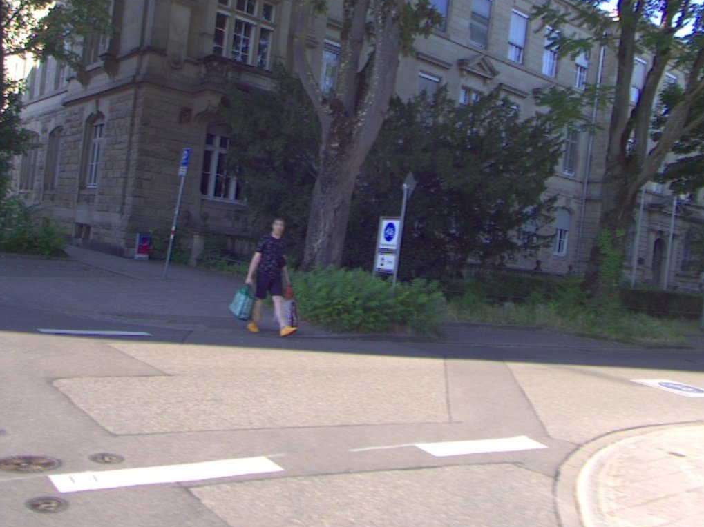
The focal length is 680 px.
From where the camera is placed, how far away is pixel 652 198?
45.3 metres

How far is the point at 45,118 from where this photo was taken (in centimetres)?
3396

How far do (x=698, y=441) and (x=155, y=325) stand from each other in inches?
293

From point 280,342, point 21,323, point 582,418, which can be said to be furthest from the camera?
point 280,342

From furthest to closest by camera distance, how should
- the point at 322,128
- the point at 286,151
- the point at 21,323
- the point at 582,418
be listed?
1. the point at 286,151
2. the point at 322,128
3. the point at 21,323
4. the point at 582,418

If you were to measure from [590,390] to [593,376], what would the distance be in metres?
1.49

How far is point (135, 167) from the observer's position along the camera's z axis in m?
23.1

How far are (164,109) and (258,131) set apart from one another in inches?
242

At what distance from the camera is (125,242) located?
2278 cm

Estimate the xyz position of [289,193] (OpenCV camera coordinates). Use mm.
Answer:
(-1922, -2065, 20653)

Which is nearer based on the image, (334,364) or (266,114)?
(334,364)

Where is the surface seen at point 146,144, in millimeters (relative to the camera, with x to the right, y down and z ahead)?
(-7093, -3962, 23023)

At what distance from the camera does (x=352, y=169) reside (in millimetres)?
14471

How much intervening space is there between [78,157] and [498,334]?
19163mm

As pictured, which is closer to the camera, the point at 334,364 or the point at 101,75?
the point at 334,364

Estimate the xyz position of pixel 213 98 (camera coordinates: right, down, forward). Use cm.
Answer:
(-482, -548, 2320)

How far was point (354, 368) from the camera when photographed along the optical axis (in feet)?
29.3

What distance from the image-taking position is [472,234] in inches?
839

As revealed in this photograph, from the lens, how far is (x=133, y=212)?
22968 mm

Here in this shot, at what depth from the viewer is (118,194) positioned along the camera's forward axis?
23.7 metres

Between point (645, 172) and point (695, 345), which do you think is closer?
point (645, 172)

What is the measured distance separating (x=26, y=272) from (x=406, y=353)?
9.43 m

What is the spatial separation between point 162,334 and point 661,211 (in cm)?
4190
